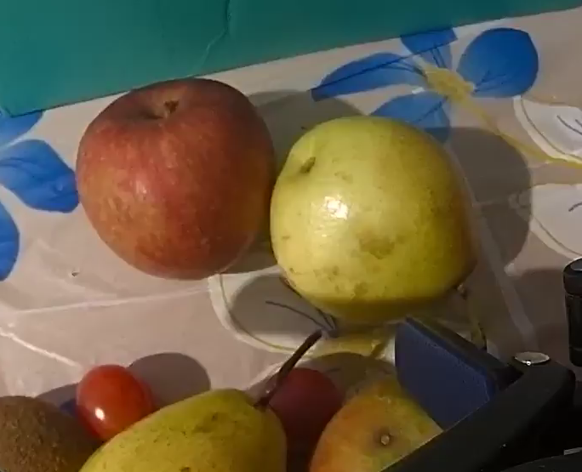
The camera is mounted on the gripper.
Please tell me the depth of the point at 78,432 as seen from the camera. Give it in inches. 7.0
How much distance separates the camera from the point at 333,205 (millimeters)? 176
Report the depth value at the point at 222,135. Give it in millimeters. 182
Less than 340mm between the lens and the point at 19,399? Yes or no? Yes.
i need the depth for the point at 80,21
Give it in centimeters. 21.2
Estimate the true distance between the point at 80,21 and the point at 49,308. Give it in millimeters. 105
